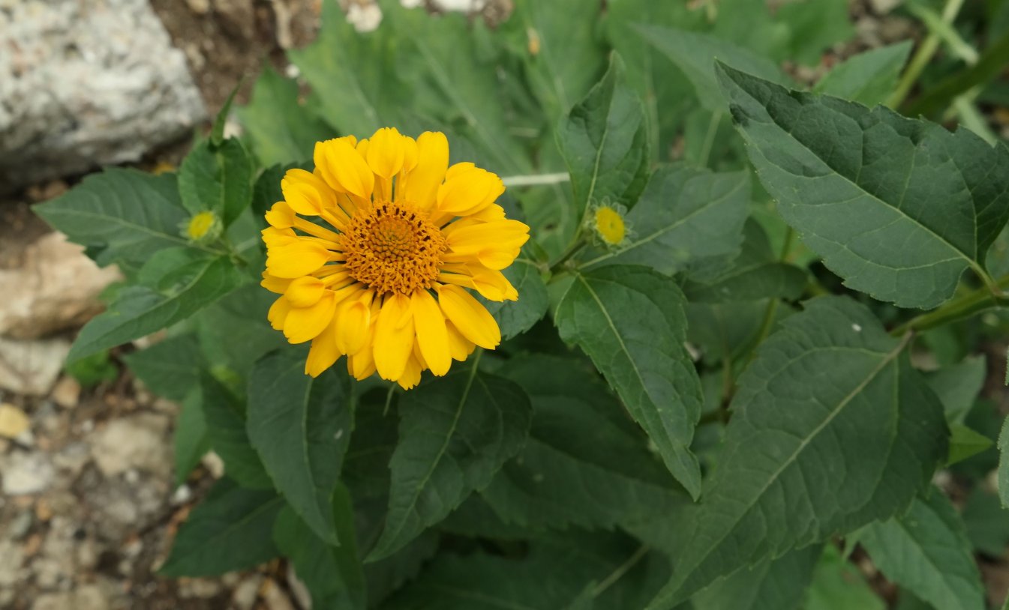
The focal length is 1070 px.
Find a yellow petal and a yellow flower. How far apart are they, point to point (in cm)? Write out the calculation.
Yellow petal: at (394, 337), depth ≈ 24.4 cm
Yellow flower: at (389, 257), depth ≈ 25.0 cm
Gap in the image plane ≈ 1.9 cm
Depth gap = 25.0 − 24.4 = 0.6 cm
Total distance = √(gap in the image plane² + depth gap²) = √(1.9² + 0.6²) = 2.0 cm
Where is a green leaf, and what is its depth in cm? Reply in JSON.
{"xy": [812, 443], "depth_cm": 28.7}
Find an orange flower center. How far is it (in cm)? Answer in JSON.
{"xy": [394, 248], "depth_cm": 25.0}
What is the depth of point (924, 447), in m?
0.29
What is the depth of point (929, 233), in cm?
26.9
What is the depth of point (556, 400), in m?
0.34
